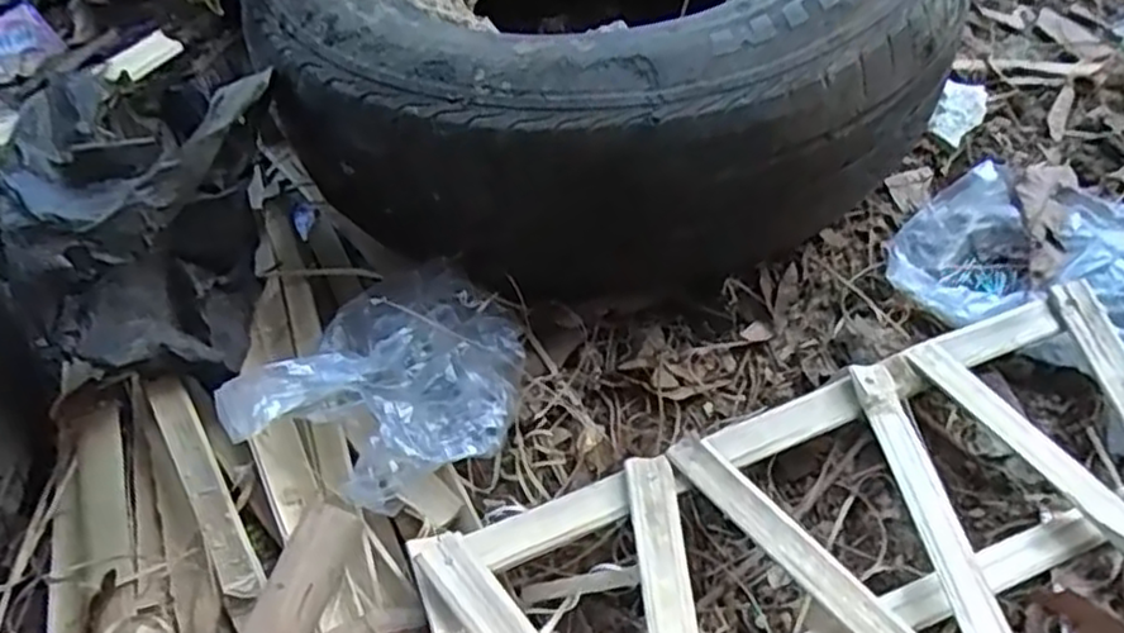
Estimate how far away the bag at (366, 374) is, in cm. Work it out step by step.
Edge pixels: (238, 442), (476, 286)
Real size ~ 19.1 cm
Apparent size = sqrt((476 - 238)**2 + (442 - 286)**2) = 285 px
Focal length ~ 840 px
Depth = focal length * real size / apparent size = 840 * 19.1 / 285 = 56.3 cm
